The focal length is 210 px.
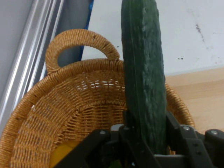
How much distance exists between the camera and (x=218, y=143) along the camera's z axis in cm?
13.0

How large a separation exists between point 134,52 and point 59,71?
181mm

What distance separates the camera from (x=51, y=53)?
29.0cm

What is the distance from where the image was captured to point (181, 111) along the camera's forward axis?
0.797 ft

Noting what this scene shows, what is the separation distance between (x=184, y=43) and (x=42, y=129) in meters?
0.276

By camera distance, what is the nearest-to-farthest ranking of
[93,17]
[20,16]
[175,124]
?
[175,124]
[93,17]
[20,16]

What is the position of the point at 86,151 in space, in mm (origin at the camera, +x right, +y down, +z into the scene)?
(-13, 36, 111)

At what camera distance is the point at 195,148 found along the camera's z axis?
0.345ft

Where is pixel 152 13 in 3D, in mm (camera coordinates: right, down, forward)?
(30, -52, 157)

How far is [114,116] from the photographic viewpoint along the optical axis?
33.5cm

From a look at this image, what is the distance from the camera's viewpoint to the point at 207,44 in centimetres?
35.7

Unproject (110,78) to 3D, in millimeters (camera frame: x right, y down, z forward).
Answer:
(-2, -8, 319)

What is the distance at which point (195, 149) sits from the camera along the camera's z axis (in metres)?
0.104

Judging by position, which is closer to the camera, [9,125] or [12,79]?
[9,125]

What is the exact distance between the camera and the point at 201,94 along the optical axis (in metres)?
0.318

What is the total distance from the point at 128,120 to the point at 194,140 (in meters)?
0.050

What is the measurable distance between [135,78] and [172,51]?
23.9 centimetres

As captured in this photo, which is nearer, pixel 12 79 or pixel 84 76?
pixel 84 76

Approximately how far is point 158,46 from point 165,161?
0.274 feet

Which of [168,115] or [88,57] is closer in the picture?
[168,115]

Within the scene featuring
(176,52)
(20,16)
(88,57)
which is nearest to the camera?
(176,52)

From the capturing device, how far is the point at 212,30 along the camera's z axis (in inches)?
14.32

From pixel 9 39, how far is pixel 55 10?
0.160m
